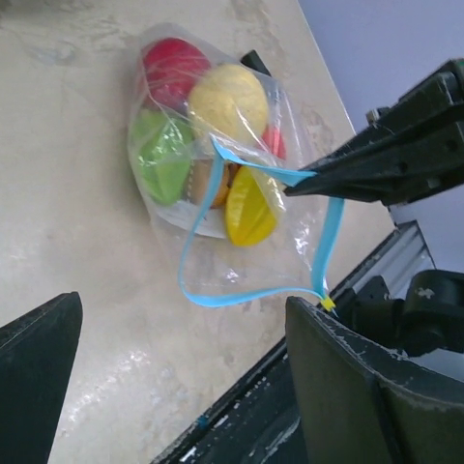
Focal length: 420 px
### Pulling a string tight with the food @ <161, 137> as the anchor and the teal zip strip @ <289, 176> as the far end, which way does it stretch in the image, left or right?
Right

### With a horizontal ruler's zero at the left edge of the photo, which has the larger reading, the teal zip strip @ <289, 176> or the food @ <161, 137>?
The teal zip strip

